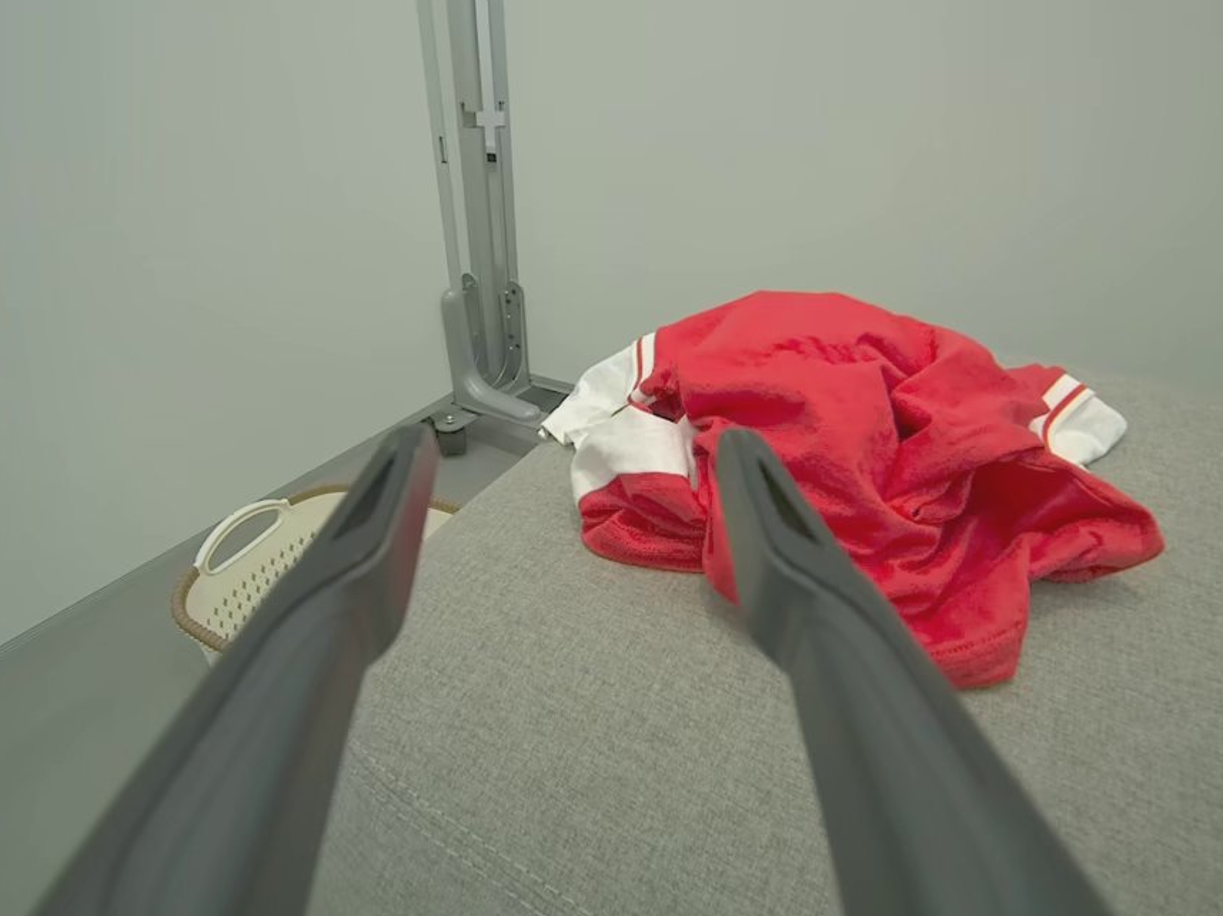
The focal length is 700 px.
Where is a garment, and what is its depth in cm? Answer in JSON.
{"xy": [868, 451], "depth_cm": 27.5}
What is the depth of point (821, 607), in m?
0.076
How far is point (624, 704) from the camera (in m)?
0.268
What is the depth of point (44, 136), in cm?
62.0
